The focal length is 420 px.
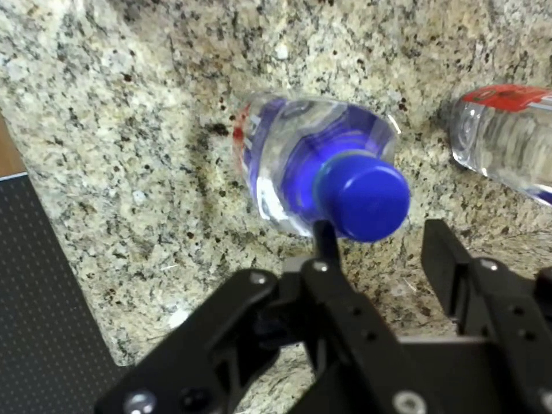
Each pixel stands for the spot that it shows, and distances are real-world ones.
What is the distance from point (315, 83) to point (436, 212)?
0.511 feet

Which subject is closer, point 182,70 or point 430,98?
point 182,70

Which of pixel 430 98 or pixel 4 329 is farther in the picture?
pixel 4 329

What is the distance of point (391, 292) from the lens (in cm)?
34.5

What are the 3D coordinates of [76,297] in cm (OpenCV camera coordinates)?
(-57.0, 26.0, 125.7)

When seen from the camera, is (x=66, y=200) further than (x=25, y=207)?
No

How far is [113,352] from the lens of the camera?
359 mm

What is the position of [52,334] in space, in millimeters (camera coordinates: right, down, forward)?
(-649, 373, 1286)

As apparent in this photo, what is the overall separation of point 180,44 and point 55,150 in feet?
0.360

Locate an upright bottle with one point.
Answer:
[305, 155]

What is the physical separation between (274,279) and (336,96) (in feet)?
0.727

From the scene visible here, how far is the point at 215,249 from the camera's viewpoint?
1.111ft

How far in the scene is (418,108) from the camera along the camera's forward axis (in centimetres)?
32.3

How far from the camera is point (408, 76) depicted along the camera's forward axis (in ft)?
1.027

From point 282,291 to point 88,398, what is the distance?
1.515 metres

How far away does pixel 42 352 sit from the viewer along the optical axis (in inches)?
51.26

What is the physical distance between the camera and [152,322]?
353mm

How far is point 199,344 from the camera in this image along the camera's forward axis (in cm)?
9.3
